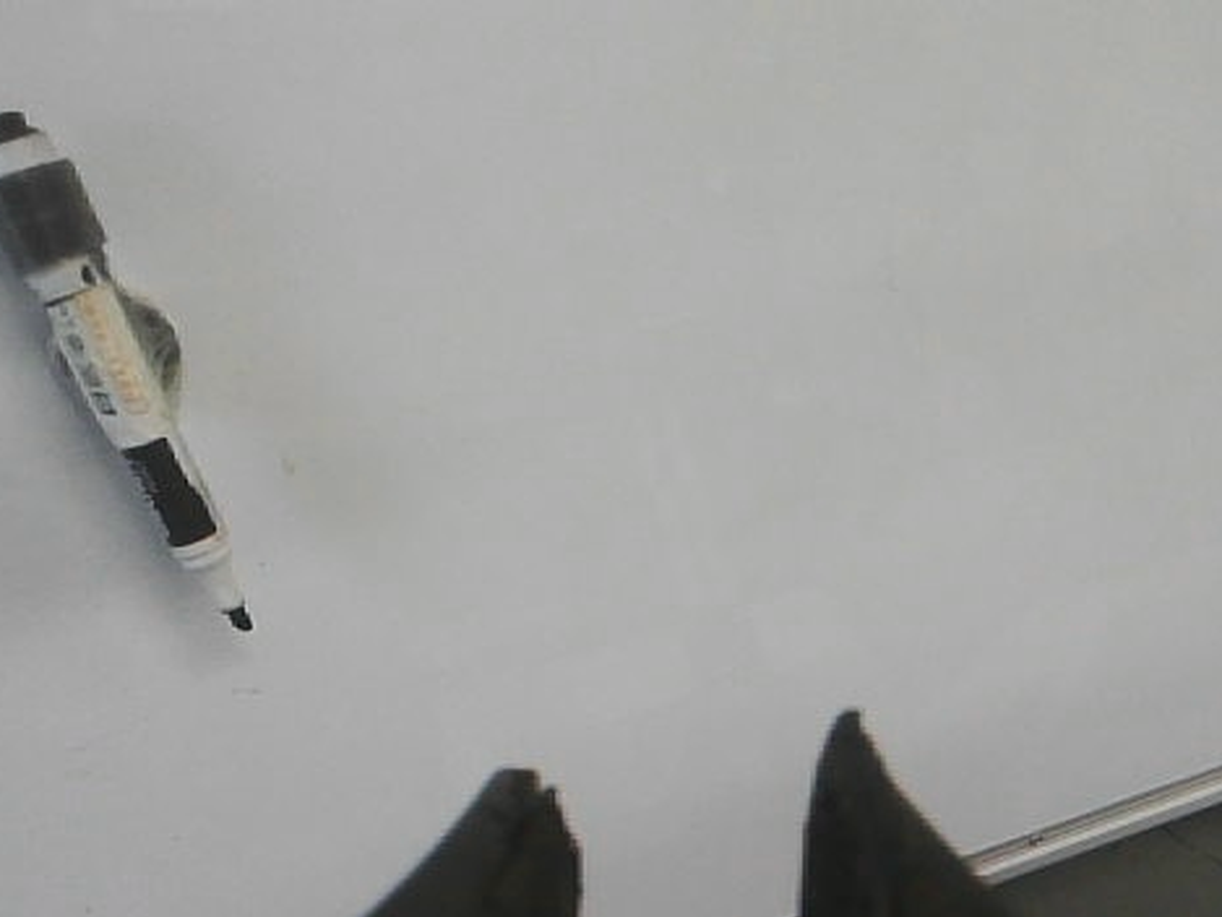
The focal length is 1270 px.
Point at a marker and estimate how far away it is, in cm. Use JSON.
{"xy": [32, 196], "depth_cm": 28.9}
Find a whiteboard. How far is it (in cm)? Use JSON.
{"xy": [1017, 379], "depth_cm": 42.7}
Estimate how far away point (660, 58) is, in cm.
35.0
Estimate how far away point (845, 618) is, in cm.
44.1
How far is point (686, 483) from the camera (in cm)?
40.1
